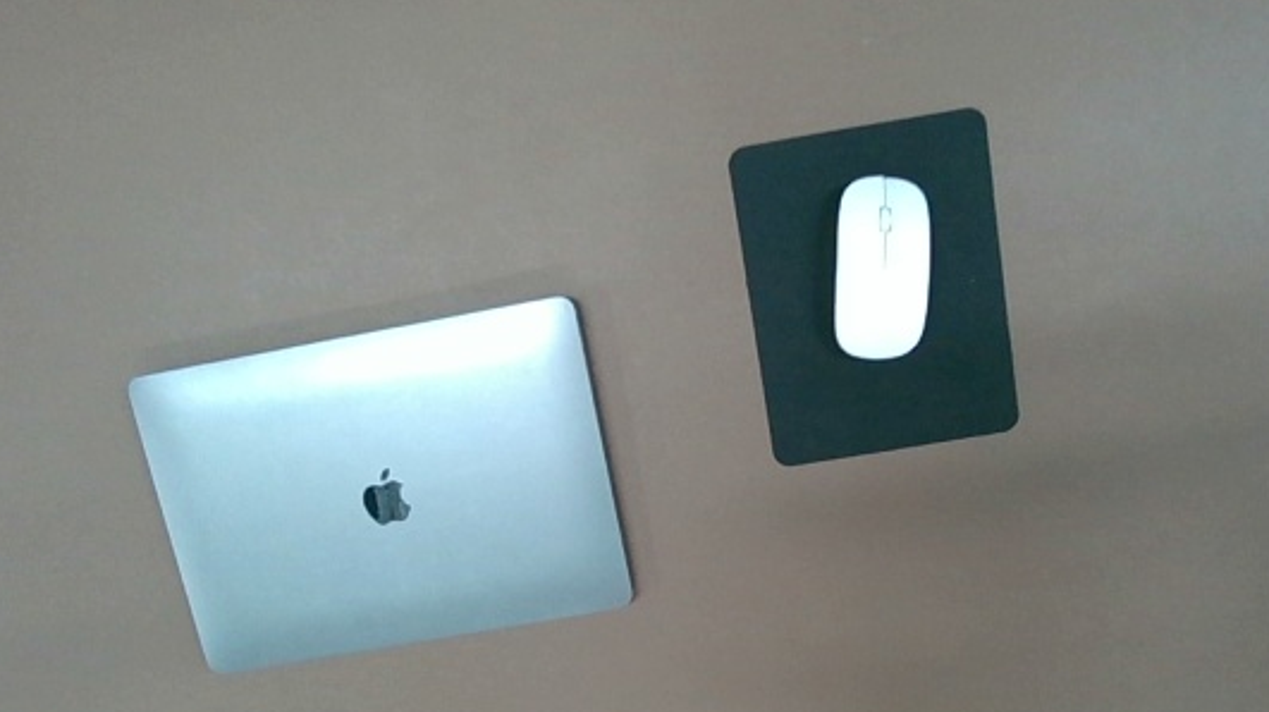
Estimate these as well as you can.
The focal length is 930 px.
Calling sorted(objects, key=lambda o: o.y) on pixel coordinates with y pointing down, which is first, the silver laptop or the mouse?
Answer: The mouse.
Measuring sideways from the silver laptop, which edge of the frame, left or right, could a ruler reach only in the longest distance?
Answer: Right.
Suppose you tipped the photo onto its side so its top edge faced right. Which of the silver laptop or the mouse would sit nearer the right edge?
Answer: The mouse.
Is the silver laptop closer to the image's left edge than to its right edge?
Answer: Yes.
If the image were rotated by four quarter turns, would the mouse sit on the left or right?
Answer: Right.
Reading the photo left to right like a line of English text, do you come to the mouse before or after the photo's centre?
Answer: After.
